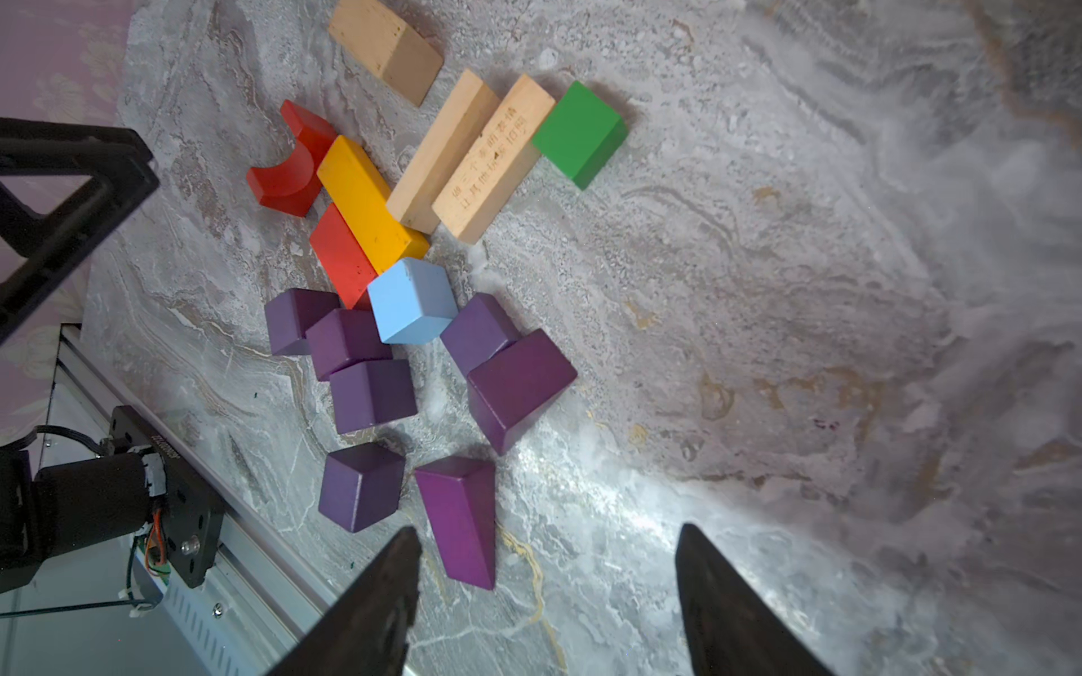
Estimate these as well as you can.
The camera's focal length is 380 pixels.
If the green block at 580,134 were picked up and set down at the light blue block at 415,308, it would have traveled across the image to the left.
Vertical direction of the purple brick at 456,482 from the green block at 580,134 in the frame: down
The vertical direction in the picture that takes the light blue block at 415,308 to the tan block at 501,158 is up.
